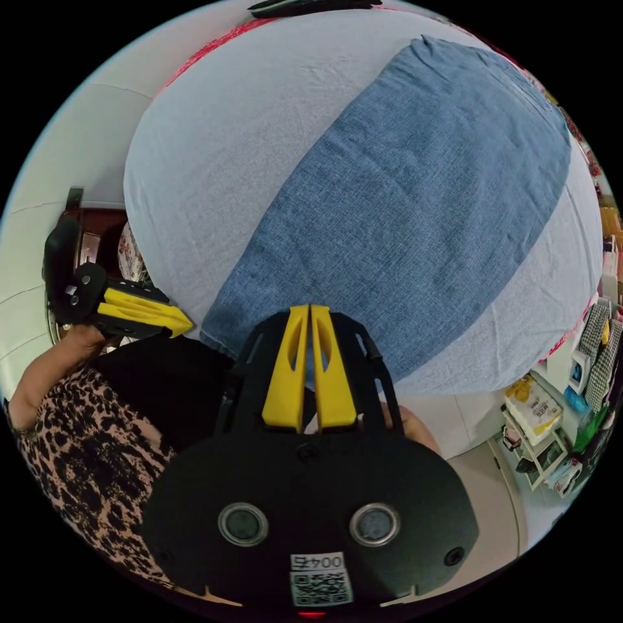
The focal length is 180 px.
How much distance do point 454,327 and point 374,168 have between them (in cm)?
18.5

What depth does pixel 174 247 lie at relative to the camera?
0.728ft

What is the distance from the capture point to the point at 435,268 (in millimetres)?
155

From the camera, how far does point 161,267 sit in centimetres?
23.9

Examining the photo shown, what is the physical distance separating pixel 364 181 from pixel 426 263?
0.103 metres

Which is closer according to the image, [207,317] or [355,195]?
[355,195]

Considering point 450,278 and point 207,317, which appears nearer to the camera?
point 450,278

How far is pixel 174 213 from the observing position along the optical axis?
20.6 cm

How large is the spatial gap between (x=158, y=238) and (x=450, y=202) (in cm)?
40.9

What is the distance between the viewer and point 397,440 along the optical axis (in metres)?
0.046

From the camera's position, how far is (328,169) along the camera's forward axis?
151mm

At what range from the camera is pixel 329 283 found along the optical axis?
0.612 feet

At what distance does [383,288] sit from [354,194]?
0.100 metres

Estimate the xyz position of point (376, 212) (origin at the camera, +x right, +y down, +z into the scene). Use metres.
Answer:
(0.063, -0.103, 0.155)

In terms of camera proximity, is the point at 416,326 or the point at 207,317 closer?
the point at 416,326

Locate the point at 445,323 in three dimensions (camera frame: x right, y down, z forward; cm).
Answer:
(14.2, 0.6, 16.4)

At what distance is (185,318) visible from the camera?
24.0cm

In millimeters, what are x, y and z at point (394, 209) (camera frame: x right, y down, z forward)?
(80, -106, 149)

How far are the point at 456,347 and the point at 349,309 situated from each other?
5.28 inches

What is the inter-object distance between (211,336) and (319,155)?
10.62 inches

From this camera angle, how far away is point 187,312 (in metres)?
0.249
